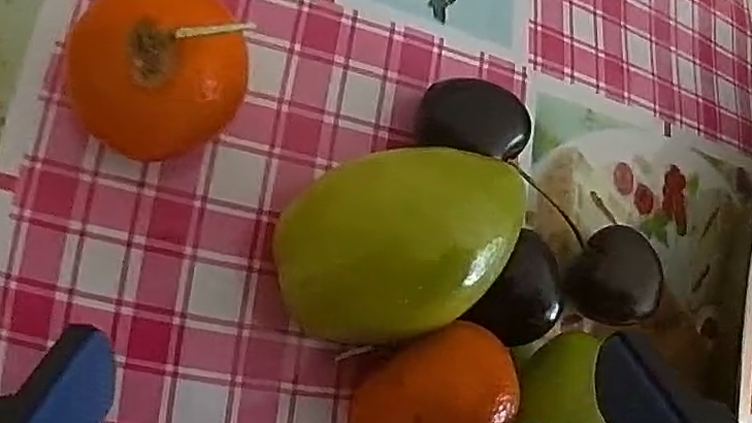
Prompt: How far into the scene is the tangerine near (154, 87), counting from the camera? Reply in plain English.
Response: It's 10.7 centimeters away.

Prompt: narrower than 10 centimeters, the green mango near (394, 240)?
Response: yes

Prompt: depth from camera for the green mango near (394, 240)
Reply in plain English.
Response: Maybe 11.5 centimeters.

